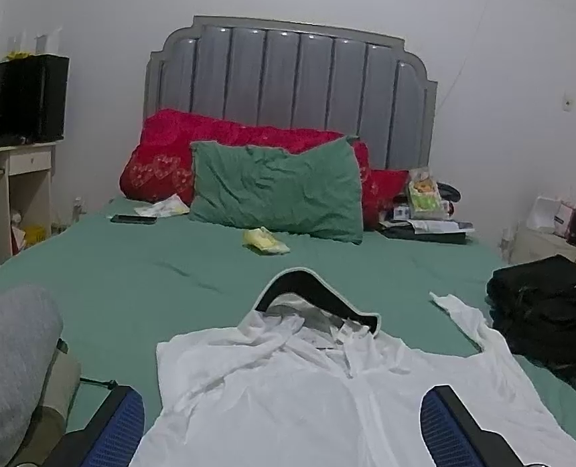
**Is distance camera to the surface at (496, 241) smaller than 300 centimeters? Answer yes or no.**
yes

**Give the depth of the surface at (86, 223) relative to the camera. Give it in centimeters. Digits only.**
124.7

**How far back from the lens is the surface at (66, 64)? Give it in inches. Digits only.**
68.3

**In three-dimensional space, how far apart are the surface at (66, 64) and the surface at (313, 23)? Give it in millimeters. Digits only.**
1246

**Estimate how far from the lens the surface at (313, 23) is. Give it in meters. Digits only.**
1.893

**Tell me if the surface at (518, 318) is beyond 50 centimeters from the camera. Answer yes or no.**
yes

